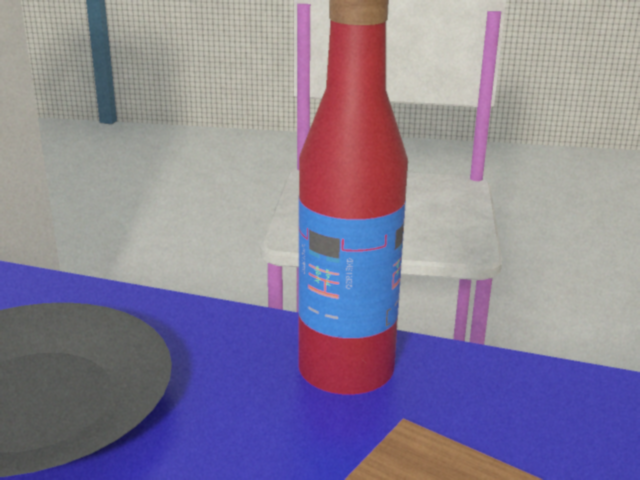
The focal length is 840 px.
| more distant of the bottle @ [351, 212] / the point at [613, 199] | the point at [613, 199] |
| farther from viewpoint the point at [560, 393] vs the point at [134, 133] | the point at [134, 133] |
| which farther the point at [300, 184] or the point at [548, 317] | the point at [548, 317] |
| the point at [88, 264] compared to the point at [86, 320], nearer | the point at [86, 320] |
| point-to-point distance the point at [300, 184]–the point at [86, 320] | 0.18 m |
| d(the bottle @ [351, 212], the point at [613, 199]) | 2.61 m |
